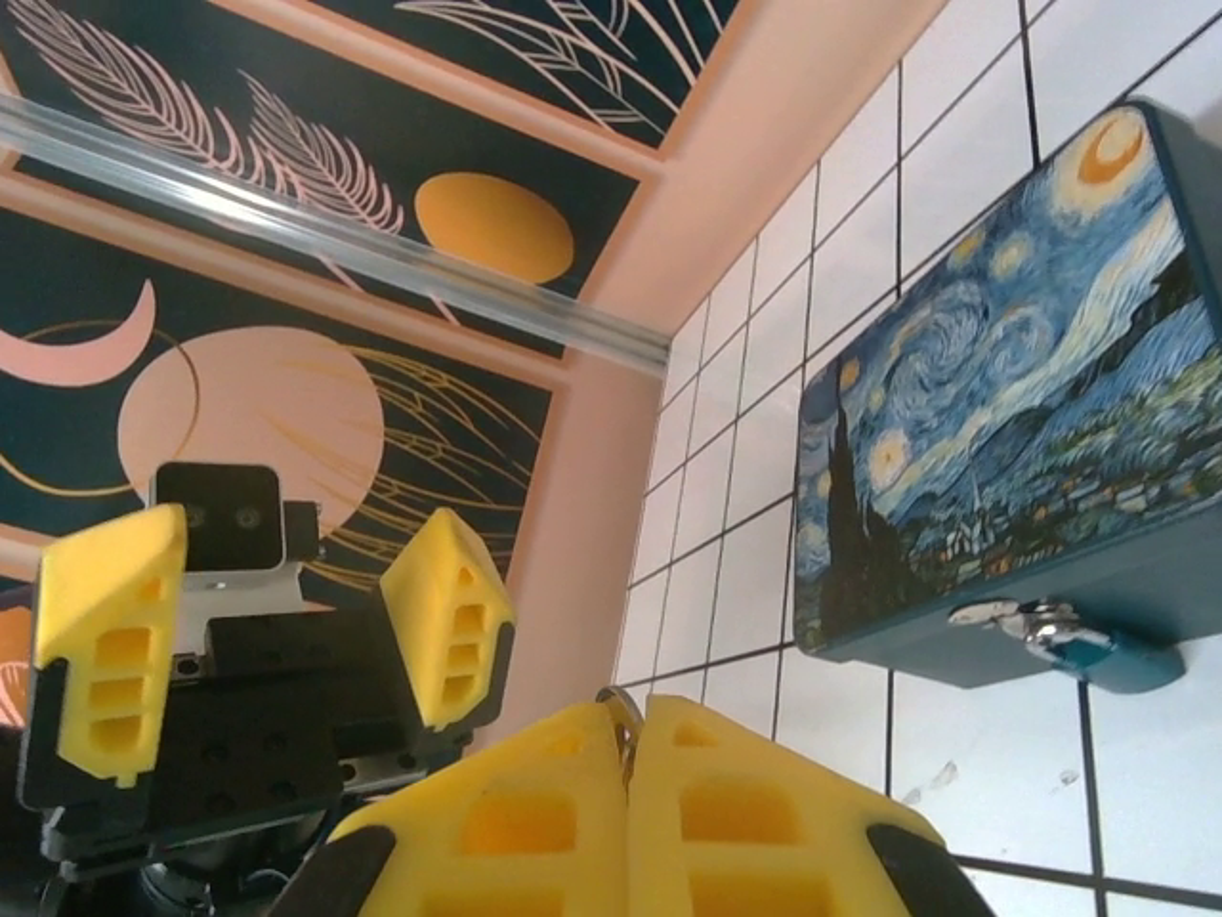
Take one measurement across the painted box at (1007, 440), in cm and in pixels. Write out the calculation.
Physical size: about 17.0 cm
Edges: (1007, 191), (1007, 679)
Apparent size = 679 - 191 = 488 px
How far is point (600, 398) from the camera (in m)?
0.916
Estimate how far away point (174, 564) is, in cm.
16.8
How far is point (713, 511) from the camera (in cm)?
60.6
